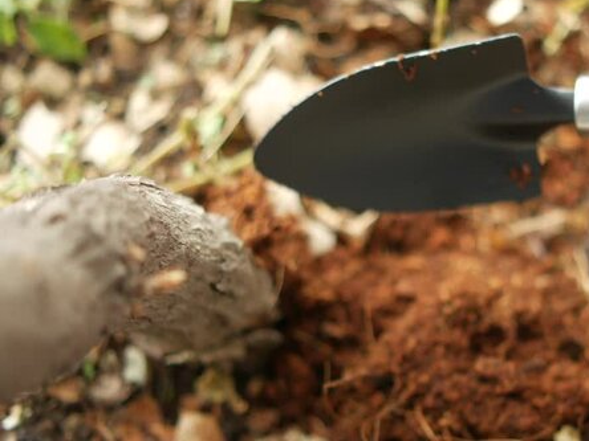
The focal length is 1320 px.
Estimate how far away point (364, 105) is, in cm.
38.0
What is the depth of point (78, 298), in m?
0.30
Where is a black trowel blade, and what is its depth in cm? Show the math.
Location: (419, 133)
Opposite edges: (255, 162), (571, 103)
Span in pixels = √((571 − 255)² + (162 − 103)²) = 321 px
Real span ≈ 9.4 cm
Depth = focal length × real span ÷ span in pixels = 1320 × 9.4 ÷ 321 = 38.7 cm
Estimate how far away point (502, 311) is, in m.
0.41
